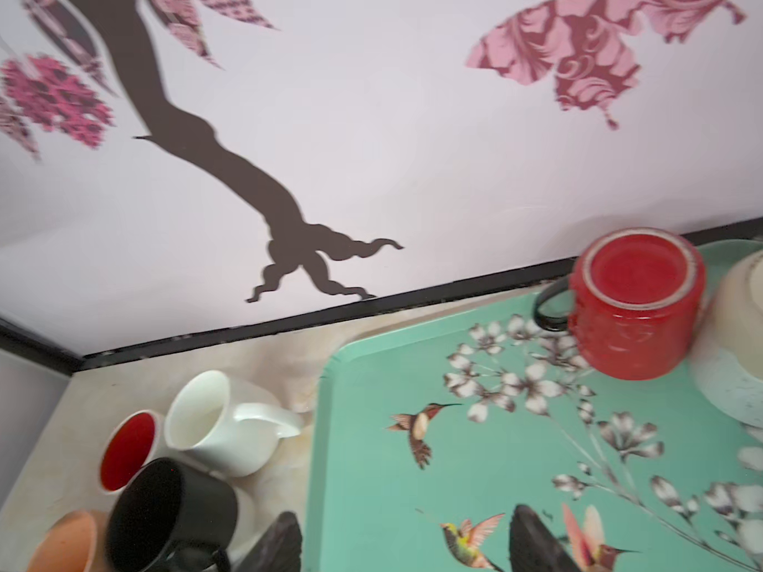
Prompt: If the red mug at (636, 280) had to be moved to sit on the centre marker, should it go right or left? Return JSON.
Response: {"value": "left"}

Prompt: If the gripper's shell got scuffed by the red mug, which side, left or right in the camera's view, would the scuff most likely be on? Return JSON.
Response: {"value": "right"}

